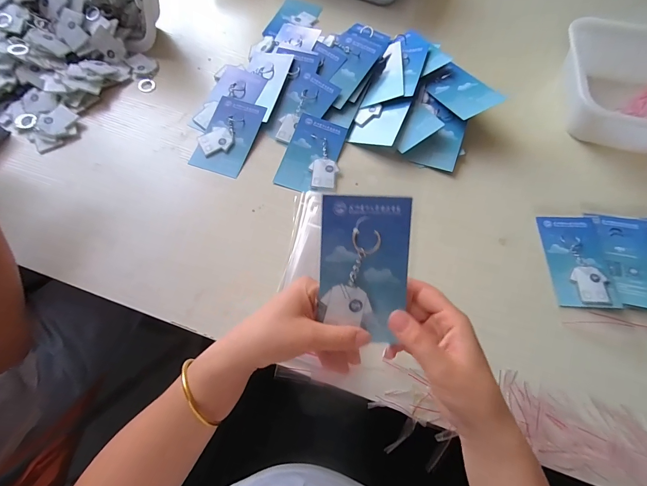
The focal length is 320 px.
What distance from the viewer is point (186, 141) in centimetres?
50.0

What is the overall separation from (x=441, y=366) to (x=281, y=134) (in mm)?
407

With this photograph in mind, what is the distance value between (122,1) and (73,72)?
0.517 feet

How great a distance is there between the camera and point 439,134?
513 mm

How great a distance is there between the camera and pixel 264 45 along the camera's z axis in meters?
0.58

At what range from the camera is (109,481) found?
28.2 cm

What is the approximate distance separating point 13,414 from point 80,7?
2.276 feet

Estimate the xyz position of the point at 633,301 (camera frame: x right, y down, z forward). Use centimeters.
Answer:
(40.2, 7.6, 42.0)

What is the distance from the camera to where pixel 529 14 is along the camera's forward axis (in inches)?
27.41

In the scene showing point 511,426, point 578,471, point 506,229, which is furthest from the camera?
point 506,229

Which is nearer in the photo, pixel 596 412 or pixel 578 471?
pixel 578 471

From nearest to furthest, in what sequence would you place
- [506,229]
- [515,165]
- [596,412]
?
[596,412], [506,229], [515,165]

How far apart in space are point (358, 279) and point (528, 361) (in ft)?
0.91

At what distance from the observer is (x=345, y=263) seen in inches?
11.24

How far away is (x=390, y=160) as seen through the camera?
1.650ft

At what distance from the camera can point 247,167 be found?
0.49m

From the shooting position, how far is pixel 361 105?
0.53m

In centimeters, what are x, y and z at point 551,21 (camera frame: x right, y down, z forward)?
(47.7, -46.4, 66.9)

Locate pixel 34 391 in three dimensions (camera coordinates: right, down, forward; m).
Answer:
(-0.477, 0.244, 0.517)

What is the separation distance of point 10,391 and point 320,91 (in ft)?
2.25

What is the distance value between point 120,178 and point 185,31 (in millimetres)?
346

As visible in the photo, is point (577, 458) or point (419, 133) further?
point (419, 133)

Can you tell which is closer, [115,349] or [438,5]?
[115,349]
